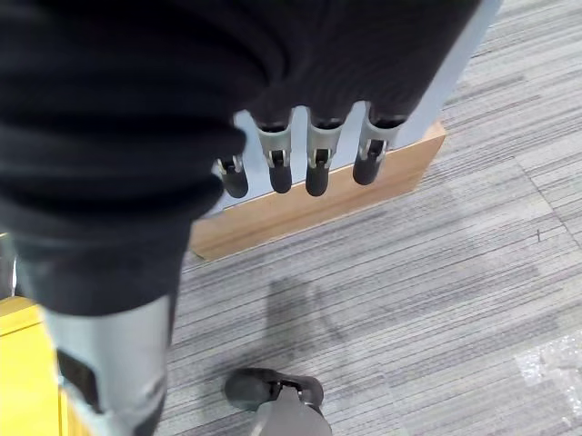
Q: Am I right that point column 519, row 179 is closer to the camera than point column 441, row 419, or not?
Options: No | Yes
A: No
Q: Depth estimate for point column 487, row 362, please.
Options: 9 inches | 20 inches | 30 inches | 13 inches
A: 20 inches
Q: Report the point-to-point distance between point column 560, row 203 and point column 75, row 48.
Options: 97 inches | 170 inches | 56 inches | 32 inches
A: 32 inches
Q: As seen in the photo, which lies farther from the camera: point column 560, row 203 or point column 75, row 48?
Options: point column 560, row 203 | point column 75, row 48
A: point column 560, row 203
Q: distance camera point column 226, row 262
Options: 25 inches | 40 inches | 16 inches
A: 25 inches
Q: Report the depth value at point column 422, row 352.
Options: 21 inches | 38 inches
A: 21 inches
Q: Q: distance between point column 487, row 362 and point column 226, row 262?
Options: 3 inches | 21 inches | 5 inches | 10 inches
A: 21 inches
